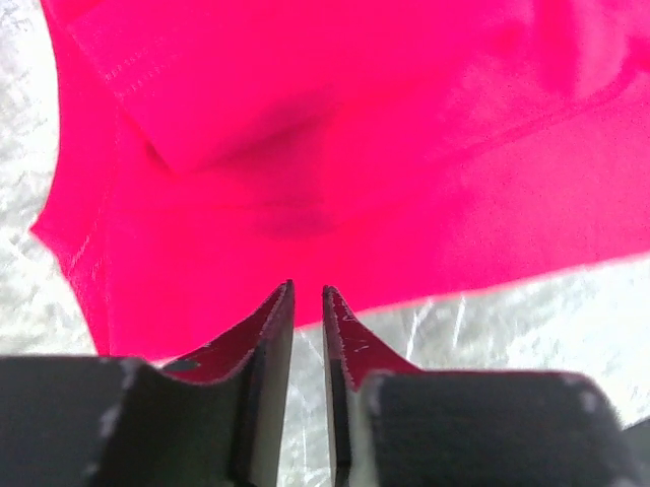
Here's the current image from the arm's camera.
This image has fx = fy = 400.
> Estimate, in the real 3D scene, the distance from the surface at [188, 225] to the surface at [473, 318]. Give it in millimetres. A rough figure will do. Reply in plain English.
Roughly 172 mm.
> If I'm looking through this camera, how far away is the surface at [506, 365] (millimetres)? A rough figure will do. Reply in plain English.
Roughly 267 mm from the viewpoint.
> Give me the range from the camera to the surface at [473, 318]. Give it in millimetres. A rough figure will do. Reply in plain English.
Around 239 mm.
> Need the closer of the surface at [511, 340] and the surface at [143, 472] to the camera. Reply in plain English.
The surface at [143, 472], I think.
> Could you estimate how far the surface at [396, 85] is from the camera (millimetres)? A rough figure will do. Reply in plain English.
160 mm, roughly.
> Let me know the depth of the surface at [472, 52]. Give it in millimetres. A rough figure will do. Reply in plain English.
Around 161 mm.
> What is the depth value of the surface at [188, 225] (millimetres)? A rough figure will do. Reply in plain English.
168 mm.
